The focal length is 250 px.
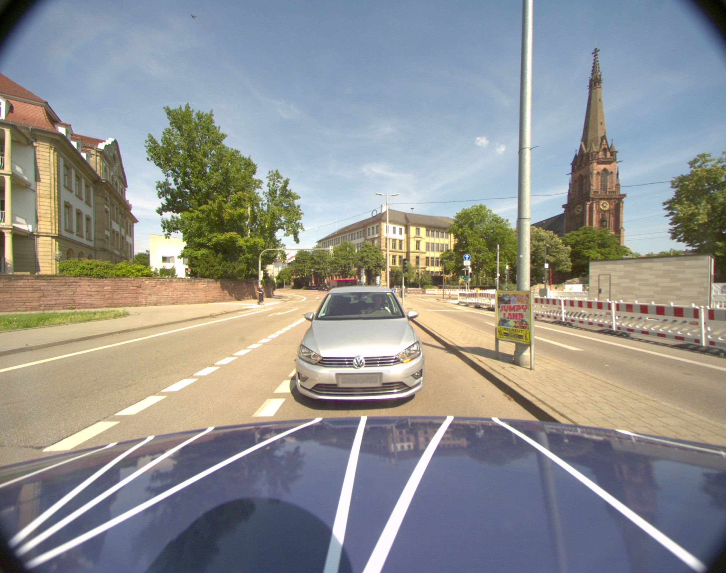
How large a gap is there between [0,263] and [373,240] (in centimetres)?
6252

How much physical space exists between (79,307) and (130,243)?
46457 mm

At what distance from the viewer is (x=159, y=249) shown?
68.3m

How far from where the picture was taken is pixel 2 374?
542 centimetres

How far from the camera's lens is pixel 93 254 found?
3206 centimetres

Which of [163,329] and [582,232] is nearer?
[163,329]

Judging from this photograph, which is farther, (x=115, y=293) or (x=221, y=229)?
(x=221, y=229)

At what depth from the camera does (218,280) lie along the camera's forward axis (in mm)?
24929

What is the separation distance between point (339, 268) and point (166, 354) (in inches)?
2840

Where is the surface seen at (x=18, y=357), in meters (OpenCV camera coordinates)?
(-8.98, 1.78, 6.62)

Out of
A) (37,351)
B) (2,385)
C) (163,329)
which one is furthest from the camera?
(163,329)

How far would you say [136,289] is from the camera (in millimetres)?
18931

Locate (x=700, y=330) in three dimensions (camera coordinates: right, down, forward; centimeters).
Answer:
(1369, 169, 1038)

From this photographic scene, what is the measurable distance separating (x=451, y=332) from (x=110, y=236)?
49.4m

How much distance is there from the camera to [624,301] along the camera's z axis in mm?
12293

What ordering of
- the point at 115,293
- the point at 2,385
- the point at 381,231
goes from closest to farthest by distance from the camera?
the point at 2,385, the point at 115,293, the point at 381,231

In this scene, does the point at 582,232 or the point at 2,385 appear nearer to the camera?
the point at 2,385

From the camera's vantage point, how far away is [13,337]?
333 inches

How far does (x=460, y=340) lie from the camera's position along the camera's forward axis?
6.98 m

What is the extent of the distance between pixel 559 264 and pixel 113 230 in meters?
85.9

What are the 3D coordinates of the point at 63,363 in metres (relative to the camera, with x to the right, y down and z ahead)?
(-7.24, 1.78, 6.13)

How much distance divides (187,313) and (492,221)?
190ft

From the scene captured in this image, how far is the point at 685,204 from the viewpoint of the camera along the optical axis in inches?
1377
